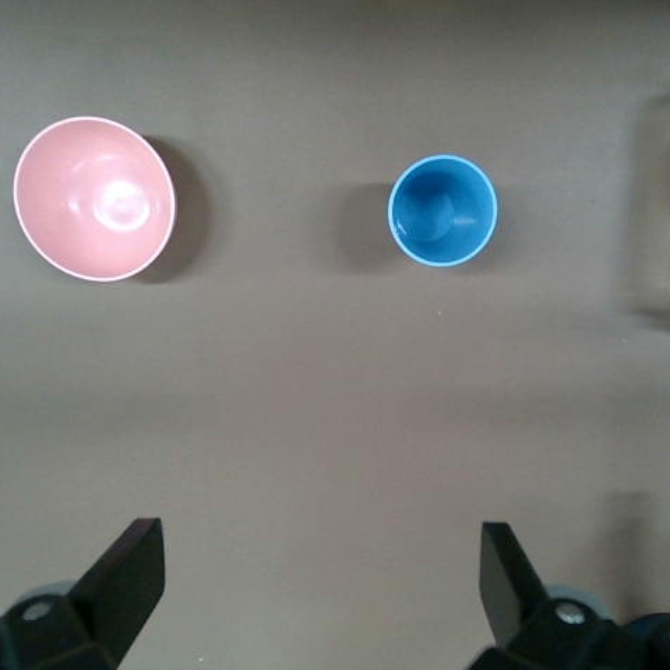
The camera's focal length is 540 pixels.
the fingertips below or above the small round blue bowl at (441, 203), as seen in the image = below
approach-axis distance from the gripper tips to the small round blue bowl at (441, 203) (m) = 0.371
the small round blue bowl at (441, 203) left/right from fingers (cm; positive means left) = -8.9
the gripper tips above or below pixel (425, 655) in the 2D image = above
